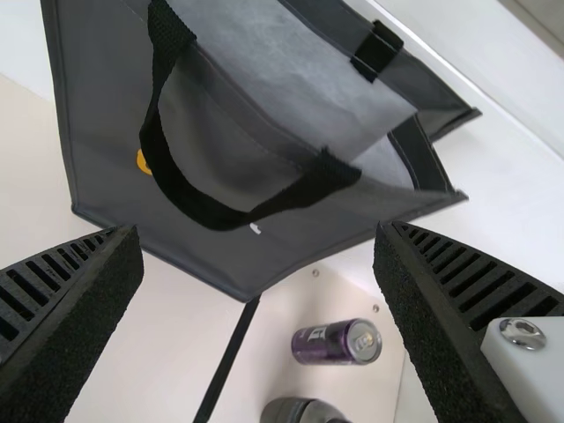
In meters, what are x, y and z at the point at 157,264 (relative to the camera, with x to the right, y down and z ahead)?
(-0.184, 0.079, 0.508)

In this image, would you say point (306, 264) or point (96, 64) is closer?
point (96, 64)

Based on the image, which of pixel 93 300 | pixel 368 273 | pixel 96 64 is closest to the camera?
pixel 93 300

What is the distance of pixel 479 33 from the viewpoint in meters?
0.408

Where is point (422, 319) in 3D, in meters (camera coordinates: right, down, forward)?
(0.032, 0.025, 0.079)

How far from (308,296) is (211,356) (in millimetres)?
191

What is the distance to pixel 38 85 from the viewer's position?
504 millimetres

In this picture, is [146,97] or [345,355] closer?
[146,97]

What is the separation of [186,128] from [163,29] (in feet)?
0.248

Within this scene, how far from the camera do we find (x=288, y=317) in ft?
1.864

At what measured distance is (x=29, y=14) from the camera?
402 mm

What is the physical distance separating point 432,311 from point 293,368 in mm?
517

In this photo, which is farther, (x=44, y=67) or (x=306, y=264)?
(x=44, y=67)

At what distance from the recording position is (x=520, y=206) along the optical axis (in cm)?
36.8

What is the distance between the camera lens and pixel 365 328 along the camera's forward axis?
0.448 metres

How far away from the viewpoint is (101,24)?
219mm

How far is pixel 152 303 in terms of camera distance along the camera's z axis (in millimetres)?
486

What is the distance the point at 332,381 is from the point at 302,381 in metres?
0.056

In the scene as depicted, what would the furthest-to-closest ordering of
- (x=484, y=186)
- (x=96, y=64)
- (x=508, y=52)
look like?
(x=508, y=52) > (x=484, y=186) > (x=96, y=64)

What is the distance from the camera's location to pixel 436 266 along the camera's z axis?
9.0cm

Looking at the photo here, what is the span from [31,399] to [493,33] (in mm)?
514

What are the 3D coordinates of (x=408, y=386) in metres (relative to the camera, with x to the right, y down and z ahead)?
(0.218, 0.304, 0.594)

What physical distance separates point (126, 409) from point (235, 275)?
0.213 meters
